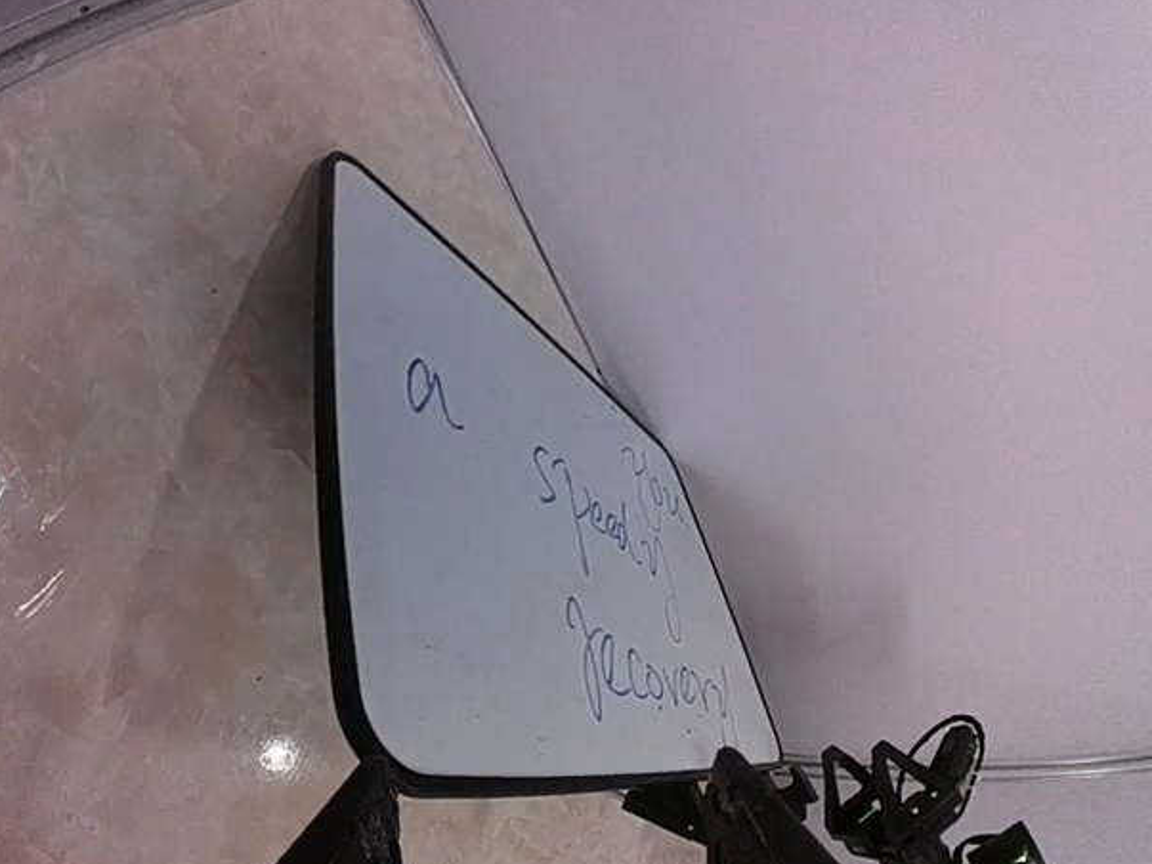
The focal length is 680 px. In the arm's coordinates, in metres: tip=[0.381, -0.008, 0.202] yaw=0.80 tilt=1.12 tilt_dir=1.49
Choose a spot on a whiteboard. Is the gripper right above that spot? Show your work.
Whiteboard: at (533, 639)
Going straight down, the gripper lands at: (89, 647)
Gap right in the picture: about 0.120 m
Gap up in the picture: about 0.005 m
Picture right, in the arm's axes = (cos(yaw), sin(yaw)) = (cos(0.80), sin(0.80)) = (0.697, 0.717)
Picture up, in the arm's axes = (-sin(yaw), cos(yaw)) = (-0.717, 0.697)
Move = gap right * picture right + gap up * picture up = 0.120 * (0.697, 0.717) + 0.005 * (-0.717, 0.697) = (0.080, 0.090) m
New position = tip + move = (0.381, -0.008) + (0.080, 0.090) = (0.461, 0.082) m
Distance to move = sqrt(0.080^2 + 0.090^2) = 0.120 m
Lined up (within 0.02 m)? 0.120 >= 0.02, so no
